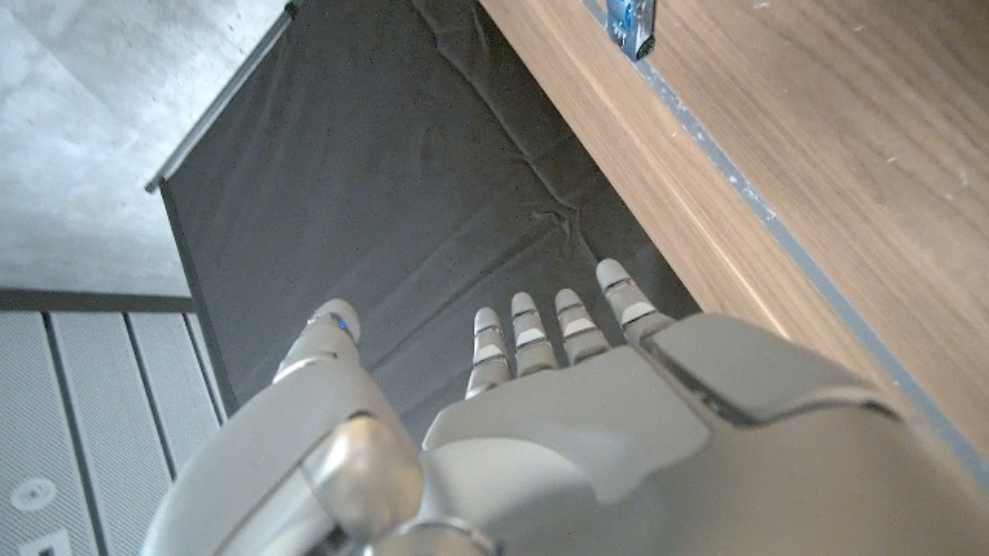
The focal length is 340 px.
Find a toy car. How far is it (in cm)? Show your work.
Position in the image: (634, 27)
Endpoints: (608, 30), (654, 30)
Apparent size = 654 − 608 = 46 px
True size ≈ 3.0 cm
Depth = focal length × true size ÷ apparent size = 340 × 3.0 ÷ 46 = 22.2 cm
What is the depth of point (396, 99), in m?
0.67
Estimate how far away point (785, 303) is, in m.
0.28
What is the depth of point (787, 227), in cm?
22.5
